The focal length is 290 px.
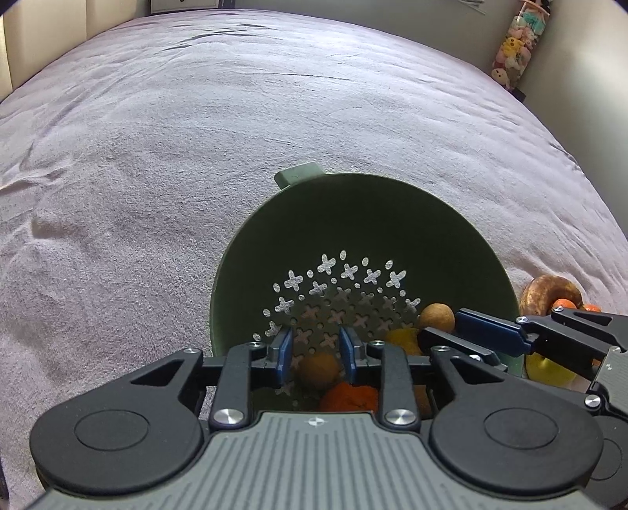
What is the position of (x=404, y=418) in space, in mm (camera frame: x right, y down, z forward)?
(21, 37, 61)

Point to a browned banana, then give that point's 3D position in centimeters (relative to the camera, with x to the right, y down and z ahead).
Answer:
[548, 292], at (26.2, 3.4, 25.1)

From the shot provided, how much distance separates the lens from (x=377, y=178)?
7.83 inches

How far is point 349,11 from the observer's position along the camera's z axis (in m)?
1.49

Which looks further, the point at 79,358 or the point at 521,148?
the point at 521,148

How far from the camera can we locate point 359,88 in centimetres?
51.9

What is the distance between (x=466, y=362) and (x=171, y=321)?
0.652ft

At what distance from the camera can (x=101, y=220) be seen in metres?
0.24

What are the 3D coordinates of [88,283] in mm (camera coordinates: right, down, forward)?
(-198, 19, 199)

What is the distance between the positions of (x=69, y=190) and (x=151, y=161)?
11.2cm

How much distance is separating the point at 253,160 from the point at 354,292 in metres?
0.19

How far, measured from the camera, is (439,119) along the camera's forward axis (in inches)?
19.86

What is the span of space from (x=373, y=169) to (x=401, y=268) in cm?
15.7

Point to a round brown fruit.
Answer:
(318, 371)

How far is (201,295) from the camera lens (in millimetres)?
218

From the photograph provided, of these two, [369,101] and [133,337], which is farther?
[369,101]

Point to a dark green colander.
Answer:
[352, 220]

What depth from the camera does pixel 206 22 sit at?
0.79 metres

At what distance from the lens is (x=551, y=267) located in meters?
0.32

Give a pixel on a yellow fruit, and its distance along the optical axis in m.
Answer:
(548, 371), 0.197 m

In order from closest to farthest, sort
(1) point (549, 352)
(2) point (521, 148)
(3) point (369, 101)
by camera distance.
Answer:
(1) point (549, 352), (3) point (369, 101), (2) point (521, 148)
